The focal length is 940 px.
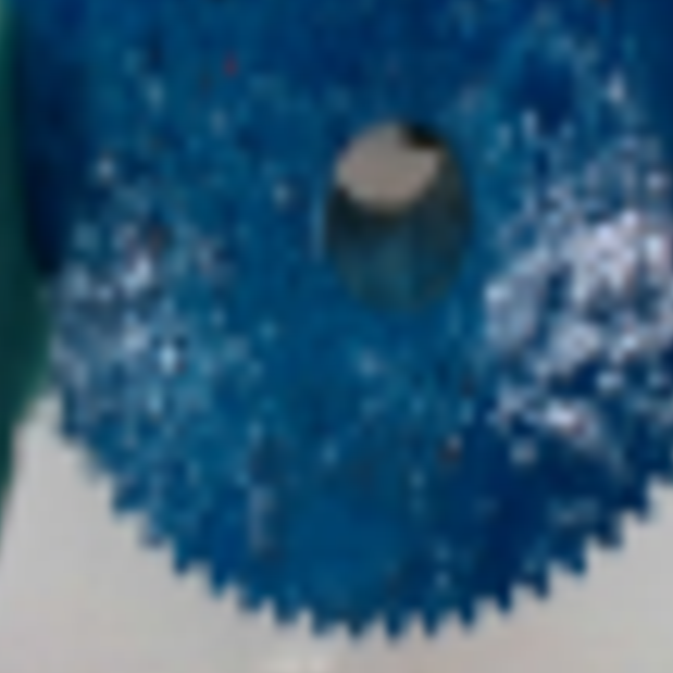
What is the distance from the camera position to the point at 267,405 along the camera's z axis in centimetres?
10.9

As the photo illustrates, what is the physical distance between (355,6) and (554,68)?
0.068 ft

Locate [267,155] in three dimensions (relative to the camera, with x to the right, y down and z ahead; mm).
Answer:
(-7, -18, 95)

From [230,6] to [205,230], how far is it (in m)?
0.02

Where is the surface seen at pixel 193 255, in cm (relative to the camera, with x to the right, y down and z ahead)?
(-1.5, -0.9, 10.0)

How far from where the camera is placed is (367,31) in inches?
3.49

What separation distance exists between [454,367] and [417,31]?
38 millimetres

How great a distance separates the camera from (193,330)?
10.5 cm

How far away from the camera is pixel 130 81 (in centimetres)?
9.1

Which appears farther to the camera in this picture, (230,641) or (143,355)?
(230,641)

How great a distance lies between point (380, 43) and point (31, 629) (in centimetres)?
26.8

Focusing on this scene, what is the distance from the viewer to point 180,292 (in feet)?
0.34

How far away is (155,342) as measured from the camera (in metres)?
0.10

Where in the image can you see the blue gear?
(355, 243)

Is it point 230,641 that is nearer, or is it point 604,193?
point 604,193

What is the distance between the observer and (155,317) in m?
0.10

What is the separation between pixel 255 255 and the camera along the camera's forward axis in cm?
10.1

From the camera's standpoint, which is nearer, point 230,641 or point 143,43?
point 143,43
